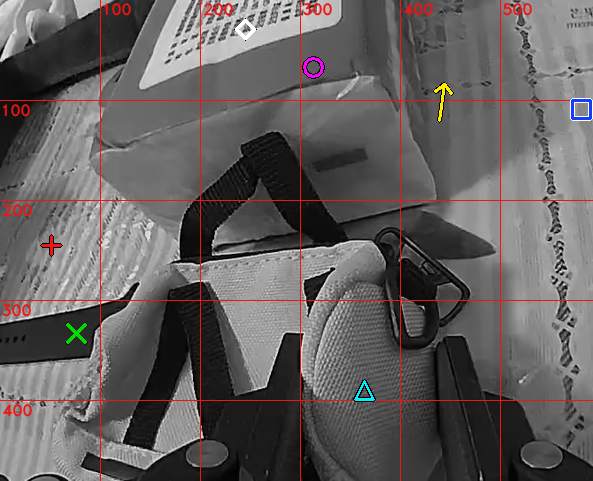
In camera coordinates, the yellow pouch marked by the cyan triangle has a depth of 99 mm.
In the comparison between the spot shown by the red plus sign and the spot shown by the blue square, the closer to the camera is the spot shown by the blue square.
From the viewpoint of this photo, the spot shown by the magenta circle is 125 mm away.
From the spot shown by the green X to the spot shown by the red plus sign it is 61 mm.
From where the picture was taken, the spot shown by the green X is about 194 mm away.
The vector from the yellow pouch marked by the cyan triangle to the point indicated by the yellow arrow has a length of 124 mm.
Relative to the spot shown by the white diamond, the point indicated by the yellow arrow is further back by 37 mm.
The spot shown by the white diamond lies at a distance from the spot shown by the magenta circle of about 33 mm.
